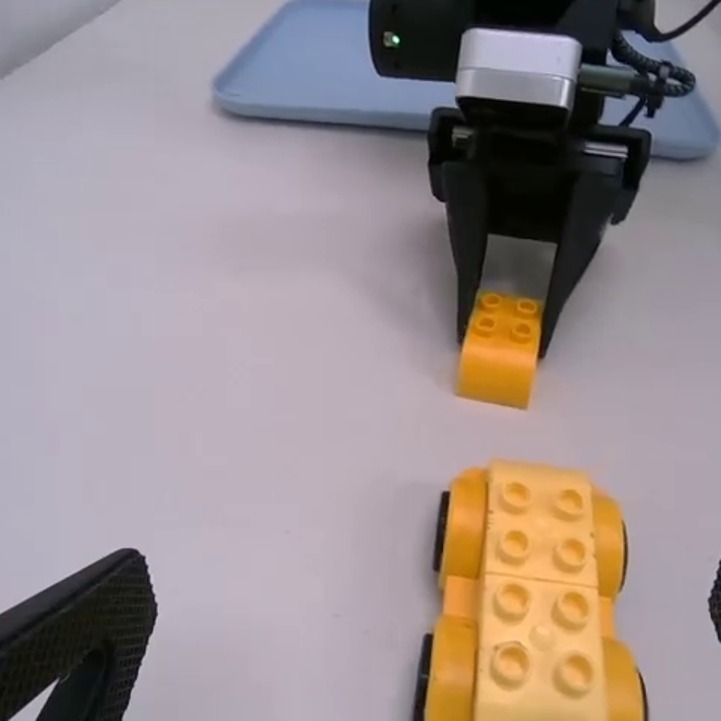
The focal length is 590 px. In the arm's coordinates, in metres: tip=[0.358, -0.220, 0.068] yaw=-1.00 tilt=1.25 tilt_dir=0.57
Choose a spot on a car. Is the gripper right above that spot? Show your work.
Car: pixel (539, 601)
Where the gripper would land: (435, 713)
Gap right in the picture ≈ 0.028 m
Gap up in the picture ≈ 0.025 m
Picture right, in the arm's axes = (cos(yaw), sin(yaw)) = (cos(-1.00), sin(-1.00)) = (0.540, -0.841)
Picture up, in the arm's axes = (-sin(yaw), cos(yaw)) = (0.841, 0.540)
Move = gap right × picture right + gap up × picture up = 0.028 × (0.540, -0.841) + 0.025 × (0.841, 0.540) = (0.036, -0.010) m
Target = tip + move = (0.358, -0.220) + (0.036, -0.010) = (0.394, -0.230) m
Length of the move = √(0.036² + (-0.010)²) = 0.037 m
Lined up (within 0.02 m)? 0.037 ≥ 0.02, so no
